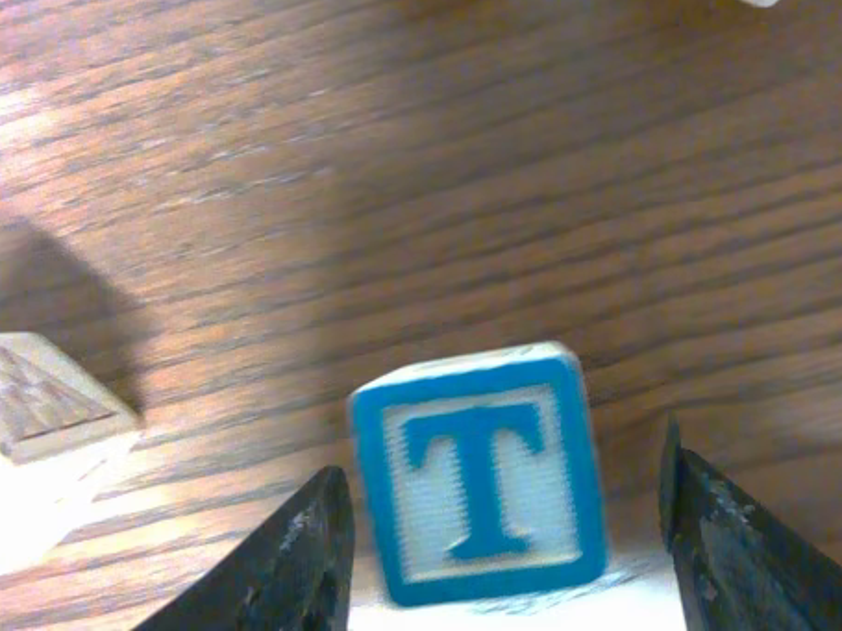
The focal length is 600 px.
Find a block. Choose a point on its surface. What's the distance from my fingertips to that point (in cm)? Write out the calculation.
Where the fingertips would meet: pixel (494, 516), depth: about 9.5 cm
Block: pixel (470, 420), depth: about 7.8 cm
Forward = object depth - fingertip depth = 7.8 - 9.5 = -1.7 cm
Right of the fingertips: about -0.3 cm
Down from the fingertips: about -1.9 cm
Total distance = sqrt(forward^2 + right^2 + down^2) = sqrt((-1.7)^2 + (-0.3)^2 + (-1.9)^2) = 2.6 cm
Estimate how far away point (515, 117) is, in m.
0.109
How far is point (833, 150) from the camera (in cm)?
10.6
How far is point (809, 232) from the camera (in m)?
0.106
